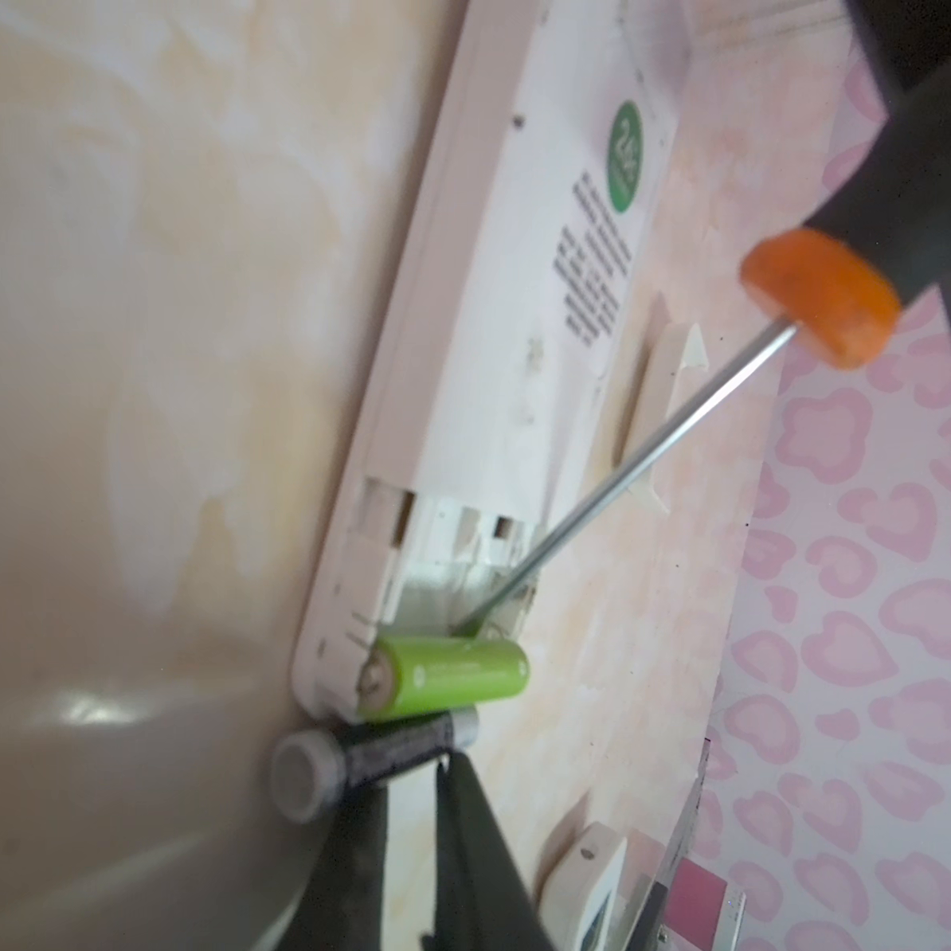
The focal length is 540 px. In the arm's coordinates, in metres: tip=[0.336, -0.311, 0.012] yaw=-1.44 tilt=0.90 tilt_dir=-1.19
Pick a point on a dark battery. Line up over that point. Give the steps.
Dark battery: at (377, 756)
Where the gripper would land: (377, 769)
Gap right in the picture ≈ -0.012 m
Gap up in the picture ≈ 0.018 m
Picture right, in the arm's axes = (cos(yaw), sin(yaw)) = (cos(-1.44), sin(-1.44)) = (0.130, -0.991)
Picture up, in the arm's axes = (-sin(yaw), cos(yaw)) = (0.991, 0.130)
Move = gap right × picture right + gap up × picture up = -0.012 × (0.130, -0.991) + 0.018 × (0.991, 0.130) = (0.016, 0.014) m
Goal = tip + move = (0.336, -0.311) + (0.016, 0.014) = (0.352, -0.297) m
Length of the move = √(0.016² + 0.014²) = 0.021 m
Lined up before the move (within 0.02 m)? 0.021 ≥ 0.02, so no
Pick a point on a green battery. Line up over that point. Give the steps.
Green battery: at (452, 674)
Where the gripper would land: (377, 769)
Gap right in the picture ≈ -0.001 m
Gap up in the picture ≈ 0.026 m
Picture right, in the arm's axes = (cos(yaw), sin(yaw)) = (cos(-1.44), sin(-1.44)) = (0.130, -0.991)
Picture up, in the arm's axes = (-sin(yaw), cos(yaw)) = (0.991, 0.130)
Move = gap right × picture right + gap up × picture up = -0.001 × (0.130, -0.991) + 0.026 × (0.991, 0.130) = (0.026, 0.004) m
Goal = tip + move = (0.336, -0.311) + (0.026, 0.004) = (0.362, -0.307) m
Length of the move = √(0.026² + 0.004²) = 0.026 m
Lined up before the move (within 0.02 m)? 0.026 ≥ 0.02, so no
